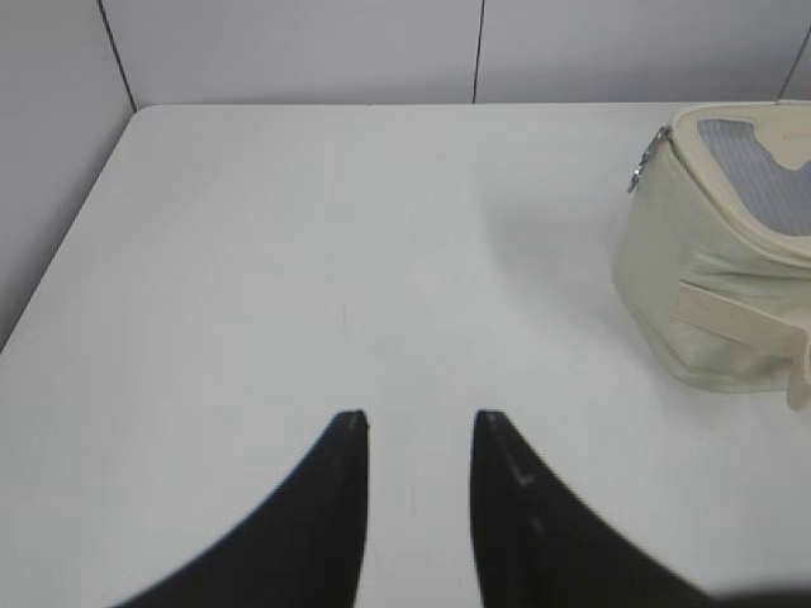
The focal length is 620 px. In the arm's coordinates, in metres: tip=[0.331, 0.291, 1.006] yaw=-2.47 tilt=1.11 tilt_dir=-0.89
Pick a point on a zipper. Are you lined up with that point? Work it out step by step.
Zipper: at (663, 136)
Spot straight below the gripper: below the picture
Error right in the picture ≈ 0.160 m
Error up in the picture ≈ 0.289 m
Picture right, in the arm's axes = (cos(yaw), sin(yaw)) = (cos(-2.47), sin(-2.47)) = (-0.783, -0.622)
Picture up, in the arm's axes = (-sin(yaw), cos(yaw)) = (0.622, -0.783)
Move = error right × picture right + error up × picture up = 0.160 × (-0.783, -0.622) + 0.289 × (0.622, -0.783) = (0.054, -0.326) m
Goal = tip + move = (0.331, 0.291) + (0.054, -0.326) = (0.385, -0.035) m
Length of the move = √(0.054² + (-0.326)²) = 0.330 m
Lined up (within 0.02 m)? 0.330 ≥ 0.02, so no
